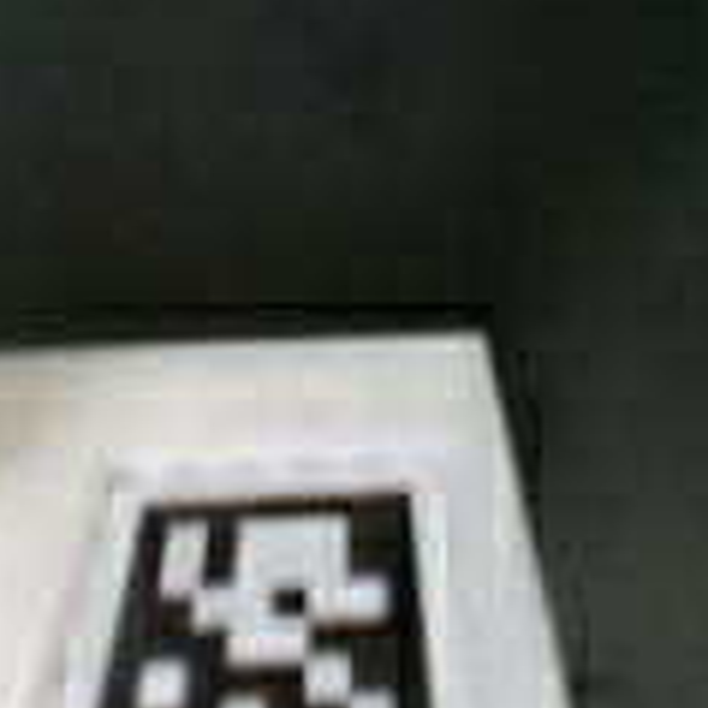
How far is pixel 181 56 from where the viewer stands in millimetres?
94

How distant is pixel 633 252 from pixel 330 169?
0.032 m

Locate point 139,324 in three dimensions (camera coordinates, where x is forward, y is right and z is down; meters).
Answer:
(0.100, -0.023, -0.002)

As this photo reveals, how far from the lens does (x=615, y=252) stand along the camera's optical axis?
3.85 inches

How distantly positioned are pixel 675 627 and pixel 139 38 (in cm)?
6.8

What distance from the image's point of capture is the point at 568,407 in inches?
3.99

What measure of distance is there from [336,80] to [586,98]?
0.025 m

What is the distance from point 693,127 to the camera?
0.311 feet

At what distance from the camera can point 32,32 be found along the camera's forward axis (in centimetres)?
9.4

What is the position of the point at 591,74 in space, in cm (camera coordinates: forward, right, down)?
(9.4, 2.4, -1.6)

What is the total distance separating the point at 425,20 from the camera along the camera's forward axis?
9.3 cm

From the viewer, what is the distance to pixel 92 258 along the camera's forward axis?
99 millimetres

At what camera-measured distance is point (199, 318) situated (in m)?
0.100

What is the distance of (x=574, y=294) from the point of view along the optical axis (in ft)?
0.324

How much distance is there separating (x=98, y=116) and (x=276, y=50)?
1.9cm

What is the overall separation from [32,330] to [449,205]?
0.147ft

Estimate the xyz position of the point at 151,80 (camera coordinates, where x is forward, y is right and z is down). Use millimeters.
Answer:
(95, -21, -16)
